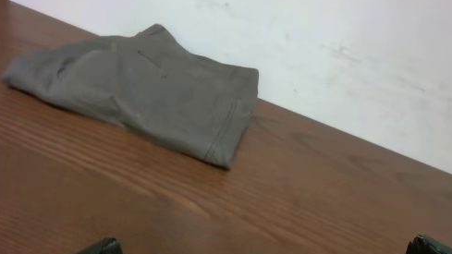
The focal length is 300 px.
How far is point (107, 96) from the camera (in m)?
0.369
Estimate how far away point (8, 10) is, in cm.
52.9
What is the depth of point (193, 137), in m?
0.377
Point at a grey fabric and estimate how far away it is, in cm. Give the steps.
Position in the image: (130, 81)
Endpoints: (60, 47), (250, 119)
Span in pixels = √((250 - 60)² + (119 - 47)²) = 203 px
Physical span ≈ 28.4 cm
Distance = focal length × physical span / span in pixels = 300 × 28.4 / 203 = 42.0 cm
